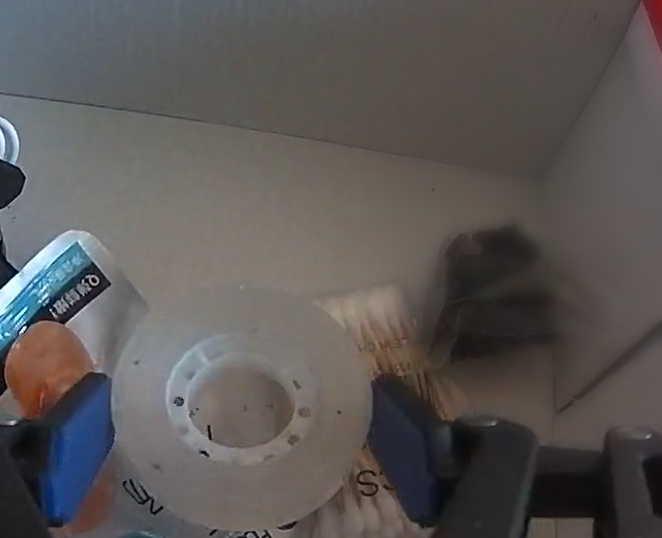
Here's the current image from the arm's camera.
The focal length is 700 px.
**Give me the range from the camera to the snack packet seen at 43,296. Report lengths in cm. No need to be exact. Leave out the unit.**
19

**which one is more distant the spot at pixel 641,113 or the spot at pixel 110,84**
spot at pixel 110,84

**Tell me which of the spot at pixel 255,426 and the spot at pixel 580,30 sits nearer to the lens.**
spot at pixel 255,426

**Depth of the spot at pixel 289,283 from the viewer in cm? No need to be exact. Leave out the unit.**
24

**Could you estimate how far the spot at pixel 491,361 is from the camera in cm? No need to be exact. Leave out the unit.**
23

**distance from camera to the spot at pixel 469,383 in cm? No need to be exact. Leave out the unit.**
22

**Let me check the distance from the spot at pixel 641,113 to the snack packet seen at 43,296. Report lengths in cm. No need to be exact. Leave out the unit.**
18

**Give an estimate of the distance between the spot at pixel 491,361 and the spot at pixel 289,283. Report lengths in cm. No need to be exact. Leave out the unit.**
7

